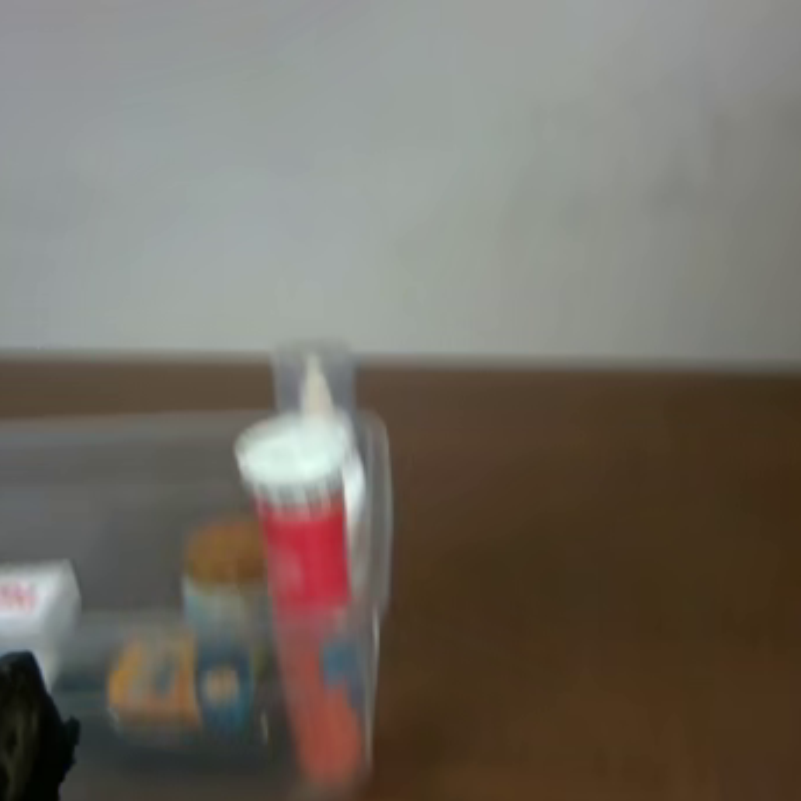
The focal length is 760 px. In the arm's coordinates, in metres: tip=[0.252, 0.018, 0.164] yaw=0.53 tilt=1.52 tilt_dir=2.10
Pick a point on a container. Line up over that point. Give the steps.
Container: pixel (94, 492)
Spot straight below the gripper: below the image
Gap right in the image ≈ -0.149 m
Gap up in the image ≈ 0.220 m
Image right, in the arm's axes = (cos(yaw), sin(yaw)) = (cos(0.53), sin(0.53)) = (0.863, 0.506)
Image up, in the arm's axes = (-sin(yaw), cos(yaw)) = (-0.506, 0.863)
Move = gap right · image right + gap up · image up = -0.149 · (0.863, 0.506) + 0.220 · (-0.506, 0.863) = (-0.240, 0.114) m
Target = tip + move = (0.252, 0.018) + (-0.240, 0.114) = (0.012, 0.132) m
Length of the move = √((-0.240)² + 0.114²) = 0.266 m
Lined up to begin with (within 0.02 m)? 0.266 ≥ 0.02, so no
